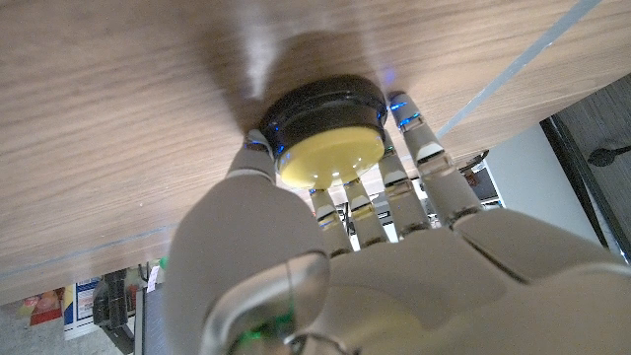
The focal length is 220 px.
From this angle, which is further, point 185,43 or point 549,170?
point 549,170

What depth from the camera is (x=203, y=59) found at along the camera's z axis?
0.07 m

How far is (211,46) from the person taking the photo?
0.226 ft

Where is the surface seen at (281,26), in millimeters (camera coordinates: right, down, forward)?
(-11, -47, 69)

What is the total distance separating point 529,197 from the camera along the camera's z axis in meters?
1.28

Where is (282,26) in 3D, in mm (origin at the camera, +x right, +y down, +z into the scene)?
(-11, -47, 69)

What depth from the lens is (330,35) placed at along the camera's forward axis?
7.7 cm

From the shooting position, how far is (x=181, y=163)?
0.12m

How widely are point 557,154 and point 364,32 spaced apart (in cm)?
188.3

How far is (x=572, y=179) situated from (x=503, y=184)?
36.8 centimetres

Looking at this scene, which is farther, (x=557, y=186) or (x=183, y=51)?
(x=557, y=186)

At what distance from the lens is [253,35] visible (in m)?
0.07

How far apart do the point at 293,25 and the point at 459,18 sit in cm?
6.7

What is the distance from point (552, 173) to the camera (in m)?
1.29

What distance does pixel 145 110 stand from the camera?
84 mm

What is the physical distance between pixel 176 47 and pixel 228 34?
0.052 ft
